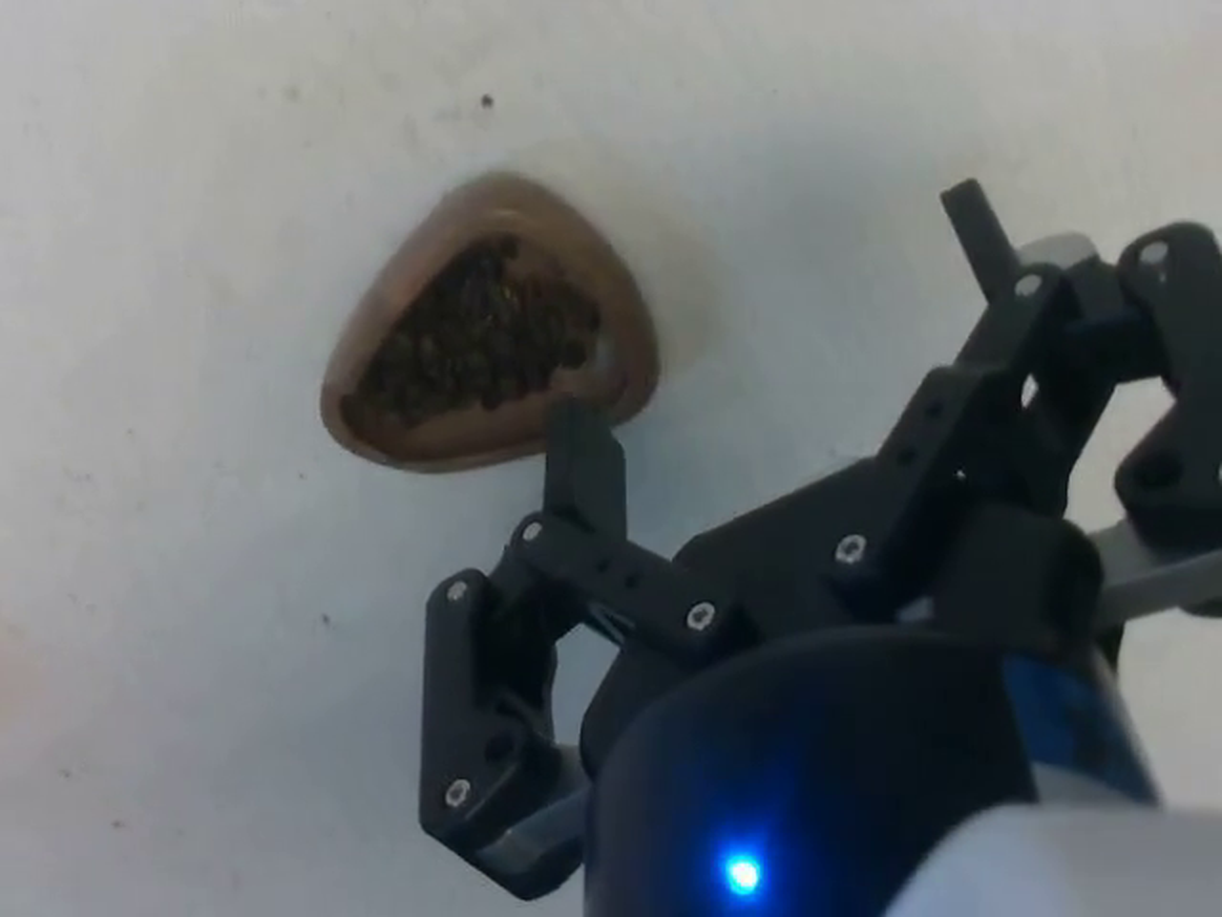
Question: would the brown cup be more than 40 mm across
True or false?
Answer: true

